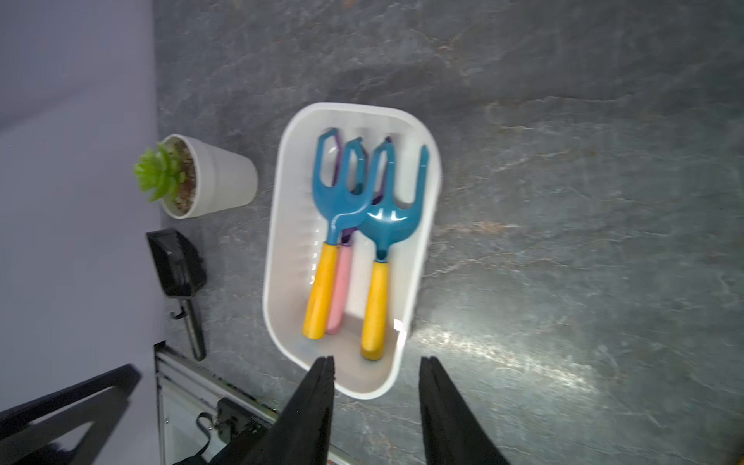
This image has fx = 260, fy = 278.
Is the potted plant to the right of the wooden handle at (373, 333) or to the left of it, in the image?
=> Left.
To reach the potted plant in this image, which way should the wooden handle go vertically?
=> Up.
